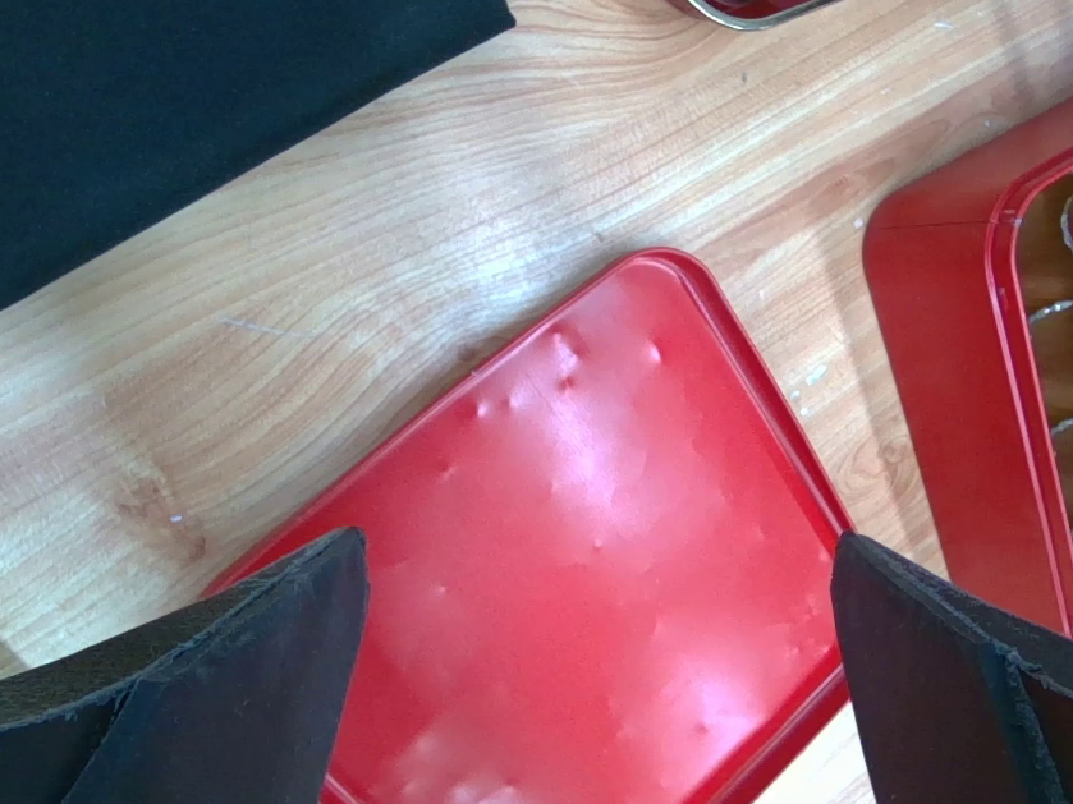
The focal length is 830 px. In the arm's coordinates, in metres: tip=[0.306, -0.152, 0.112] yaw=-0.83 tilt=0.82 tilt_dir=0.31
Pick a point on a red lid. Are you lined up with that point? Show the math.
Red lid: pixel (599, 517)
Going straight down, the gripper lands at: (457, 469)
Offset right in the image ≈ 0.047 m
Offset up in the image ≈ -0.018 m
Image right, in the arm's axes = (cos(yaw), sin(yaw)) = (cos(-0.83), sin(-0.83)) = (0.675, -0.738)
Image up, in the arm's axes = (-sin(yaw), cos(yaw)) = (0.738, 0.675)
Move = offset right · image right + offset up · image up = 0.047 · (0.675, -0.738) + (-0.018) · (0.738, 0.675) = (0.018, -0.047) m
New position = tip + move = (0.306, -0.152) + (0.018, -0.047) = (0.324, -0.199) m
Distance to move = √(0.018² + (-0.047)²) = 0.050 m
Lined up (within 0.02 m)? 0.050 ≥ 0.02, so no
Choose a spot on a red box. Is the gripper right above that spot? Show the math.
Red box: pixel (1026, 404)
Going straight down, the gripper lands at: (457, 469)
Offset right in the image ≈ 0.170 m
Offset up in the image ≈ 0.020 m
Image right, in the arm's axes = (cos(yaw), sin(yaw)) = (cos(-0.83), sin(-0.83)) = (0.675, -0.738)
Image up, in the arm's axes = (-sin(yaw), cos(yaw)) = (0.738, 0.675)
Move = offset right · image right + offset up · image up = 0.170 · (0.675, -0.738) + 0.020 · (0.738, 0.675) = (0.130, -0.112) m
New position = tip + move = (0.306, -0.152) + (0.130, -0.112) = (0.436, -0.264) m
Distance to move = √(0.130² + (-0.112)²) = 0.172 m
Lined up (within 0.02 m)? 0.172 ≥ 0.02, so no
